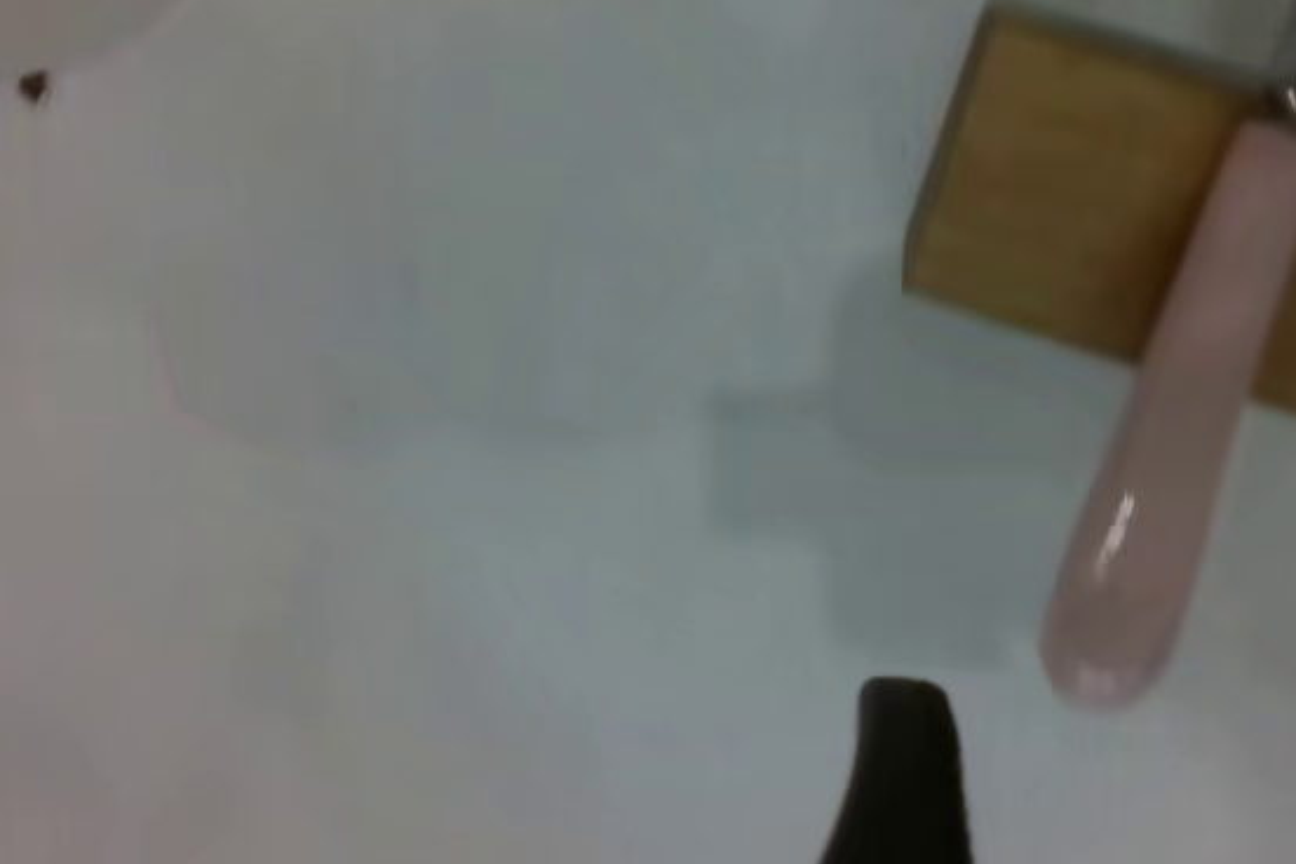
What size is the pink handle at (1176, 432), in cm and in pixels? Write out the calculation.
Physical span ≈ 6.4 cm
Endpoints: (1086, 704), (1278, 127)
Apparent span = sqrt((1278 - 1086)^2 + (704 - 127)^2) = 608 px
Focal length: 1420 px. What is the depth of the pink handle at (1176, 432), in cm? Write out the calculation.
Distance = focal length * physical span / apparent span = 1420 * 6.4 / 608 = 14.9 cm
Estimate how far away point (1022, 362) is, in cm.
18.9
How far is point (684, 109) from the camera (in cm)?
18.6
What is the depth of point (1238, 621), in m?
0.195
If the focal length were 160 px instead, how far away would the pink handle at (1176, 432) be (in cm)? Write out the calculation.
Distance = focal length * physical span / apparent span = 160 * 6.4 / 608 = 1.7 cm
